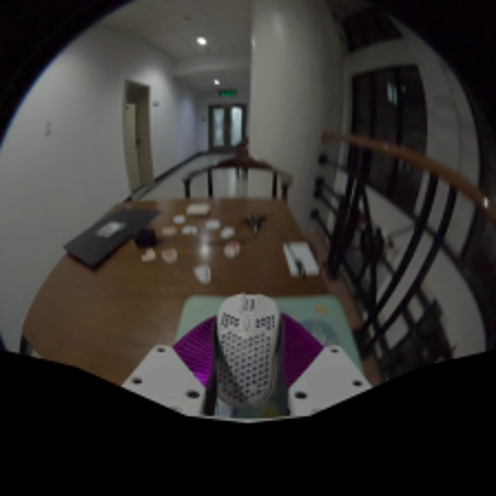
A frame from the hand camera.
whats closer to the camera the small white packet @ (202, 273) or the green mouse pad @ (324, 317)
green mouse pad
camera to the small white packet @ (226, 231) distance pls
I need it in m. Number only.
0.504
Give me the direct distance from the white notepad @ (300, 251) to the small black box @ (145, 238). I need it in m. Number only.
0.368
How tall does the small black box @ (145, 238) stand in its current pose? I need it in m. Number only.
0.031
